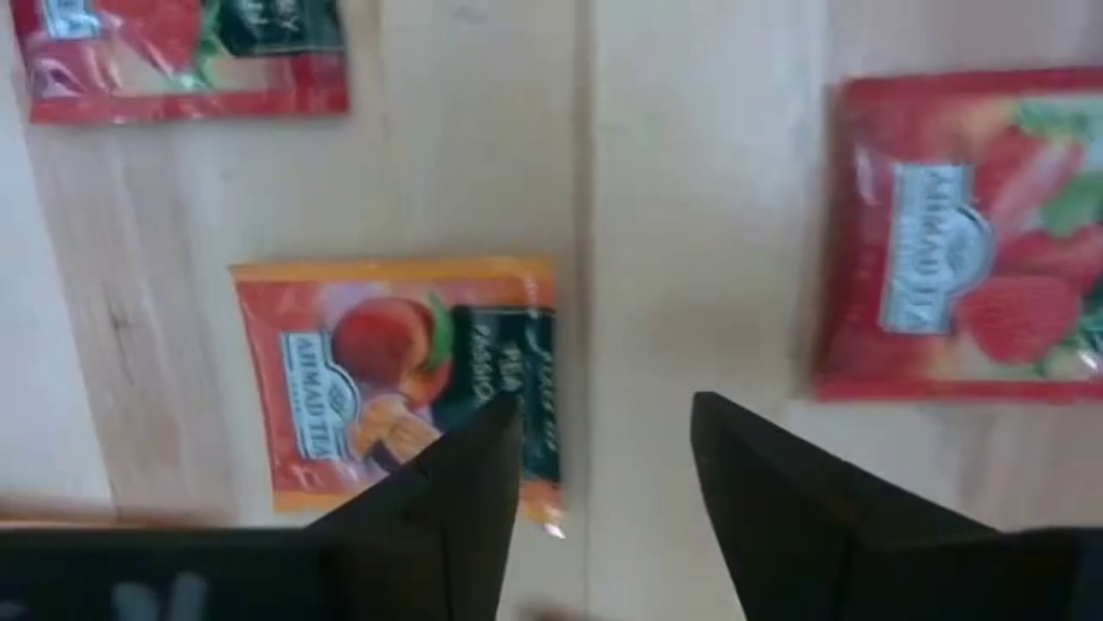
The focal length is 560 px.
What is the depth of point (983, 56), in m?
0.100
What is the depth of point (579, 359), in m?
0.124
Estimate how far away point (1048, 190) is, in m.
0.101
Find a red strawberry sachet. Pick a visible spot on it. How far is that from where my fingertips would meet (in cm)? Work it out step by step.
Where the fingertips would meet: at (606, 410), depth ≈ 10.9 cm
Red strawberry sachet: at (962, 319), depth ≈ 10.8 cm
Forward = object depth - fingertip depth = 10.8 - 10.9 = -0.1 cm
Right of the fingertips ≈ 7.0 cm
Down from the fingertips ≈ -1.8 cm
Straight-line distance = sqrt(forward^2 + right^2 + down^2) = sqrt((-0.1)^2 + 7.0^2 + (-1.8)^2) = 7.2 cm
